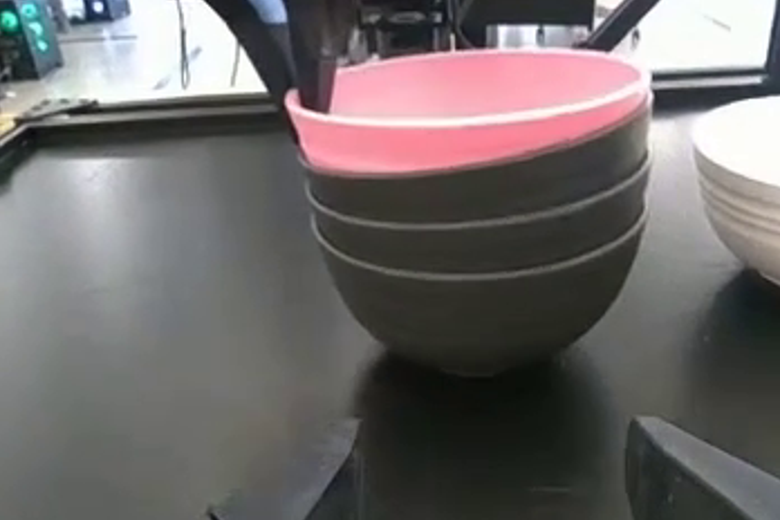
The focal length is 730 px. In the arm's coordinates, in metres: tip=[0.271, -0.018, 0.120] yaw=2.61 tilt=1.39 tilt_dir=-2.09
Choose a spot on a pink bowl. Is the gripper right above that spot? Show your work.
Pink bowl: at (429, 128)
Spot straight below the gripper: below the image
Error right in the image ≈ -0.012 m
Error up in the image ≈ 0.168 m
Image right, in the arm's axes = (cos(yaw), sin(yaw)) = (cos(2.61), sin(2.61)) = (-0.862, 0.507)
Image up, in the arm's axes = (-sin(yaw), cos(yaw)) = (-0.507, -0.862)
Move = error right * image right + error up * image up = -0.012 * (-0.862, 0.507) + 0.168 * (-0.507, -0.862) = (-0.075, -0.151) m
Goal = tip + move = (0.271, -0.018) + (-0.075, -0.151) = (0.196, -0.169) m
Distance to move = sqrt((-0.075)^2 + (-0.151)^2) = 0.169 m
Lined up (within 0.02 m)? 0.169 >= 0.02, so no
